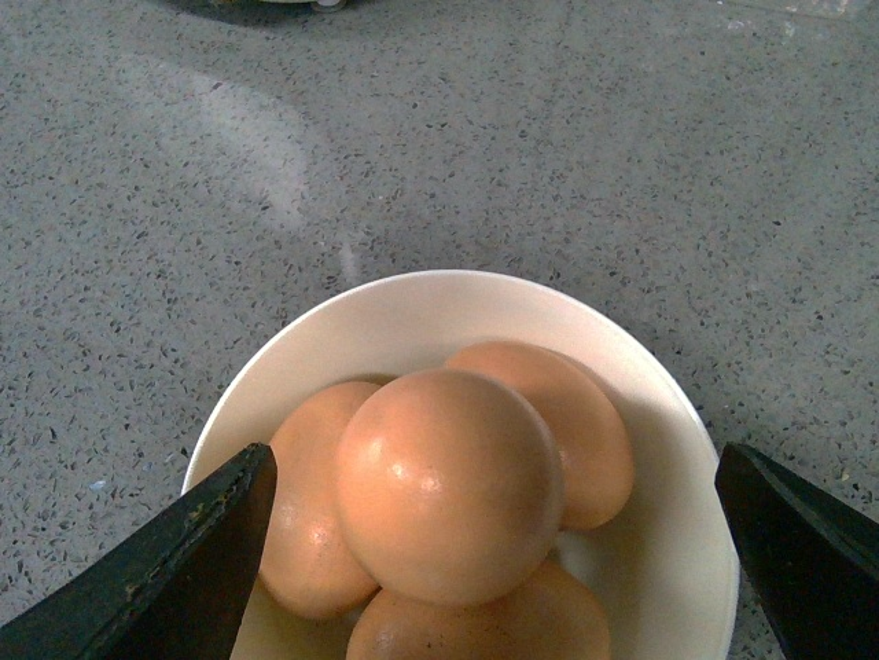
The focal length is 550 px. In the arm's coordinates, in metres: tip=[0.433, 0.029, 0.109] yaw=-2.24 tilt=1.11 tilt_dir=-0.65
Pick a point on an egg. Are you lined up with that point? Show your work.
Egg: at (449, 488)
Spot straight below the gripper: (483, 459)
Error right in the image ~ -0.006 m
Error up in the image ~ -0.009 m
Image right, in the arm's axes = (cos(yaw), sin(yaw)) = (cos(-2.24), sin(-2.24)) = (-0.620, -0.784)
Image up, in the arm's axes = (-sin(yaw), cos(yaw)) = (0.784, -0.620)
Move = error right * image right + error up * image up = -0.006 * (-0.620, -0.784) + (-0.009) * (0.784, -0.620) = (-0.003, 0.010) m
Target = tip + move = (0.433, 0.029) + (-0.003, 0.010) = (0.430, 0.039) m
Distance to move = sqrt((-0.003)**2 + 0.010**2) = 0.010 m
Lined up (within 0.02 m)? 0.010 < 0.02, so yes
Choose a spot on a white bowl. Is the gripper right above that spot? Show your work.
White bowl: at (661, 564)
Spot straight below the gripper: (483, 459)
Error right in the image ~ 0.044 m
Error up in the image ~ -0.010 m
Image right, in the arm's axes = (cos(yaw), sin(yaw)) = (cos(-2.24), sin(-2.24)) = (-0.620, -0.784)
Image up, in the arm's axes = (-sin(yaw), cos(yaw)) = (0.784, -0.620)
Move = error right * image right + error up * image up = 0.044 * (-0.620, -0.784) + (-0.010) * (0.784, -0.620) = (-0.035, -0.028) m
Target = tip + move = (0.433, 0.029) + (-0.035, -0.028) = (0.398, 0.001) m
Distance to move = sqrt((-0.035)**2 + (-0.028)**2) = 0.045 m
Lined up (within 0.02 m)? 0.045 >= 0.02, so no
